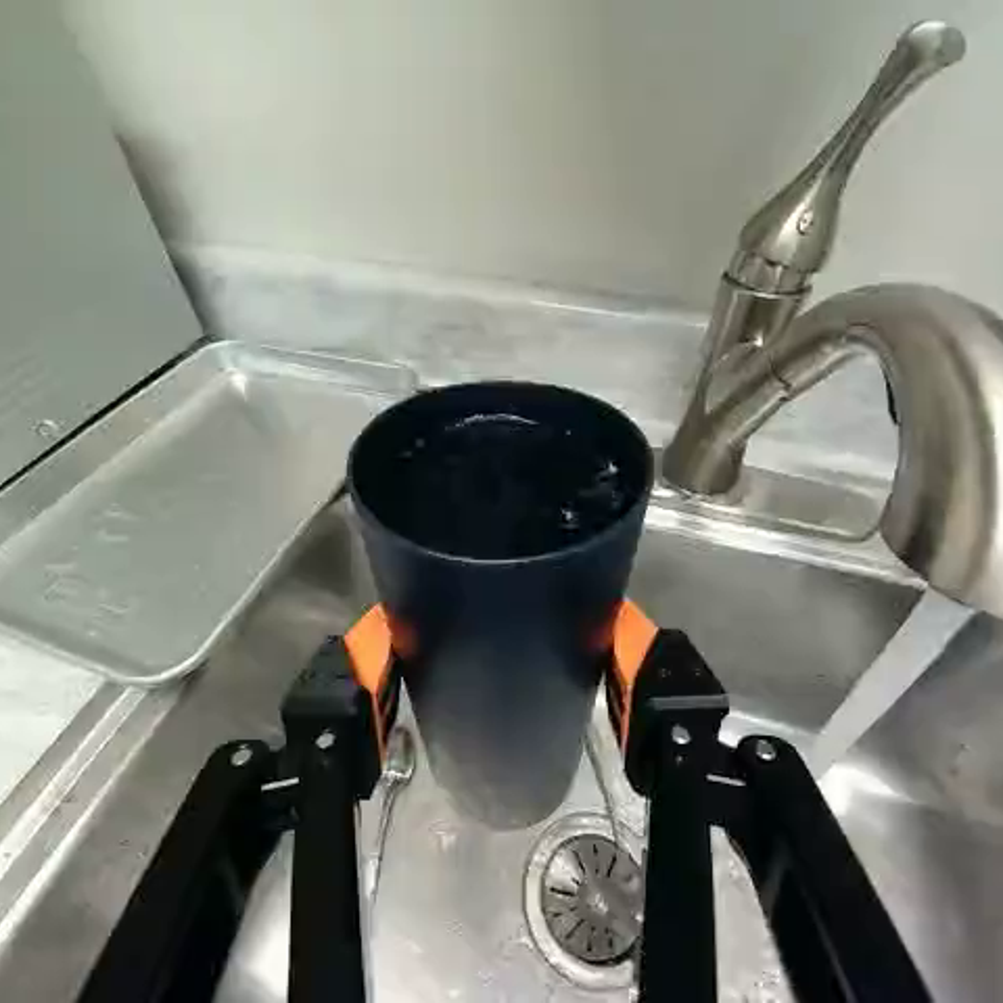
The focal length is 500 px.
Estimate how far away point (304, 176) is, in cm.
41.8
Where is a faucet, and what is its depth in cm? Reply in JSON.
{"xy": [1001, 427], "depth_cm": 12.6}
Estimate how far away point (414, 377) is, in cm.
46.2
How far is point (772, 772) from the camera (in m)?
0.112
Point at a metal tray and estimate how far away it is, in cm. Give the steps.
Location: (153, 533)
Endpoints: (25, 634), (384, 364)
Apparent size = sqrt((384 - 25)^2 + (634 - 364)^2) = 449 px
True size ≈ 33.2 cm
Distance from the camera = focal length * true size / apparent size = 500 * 33.2 / 449 = 37.0 cm
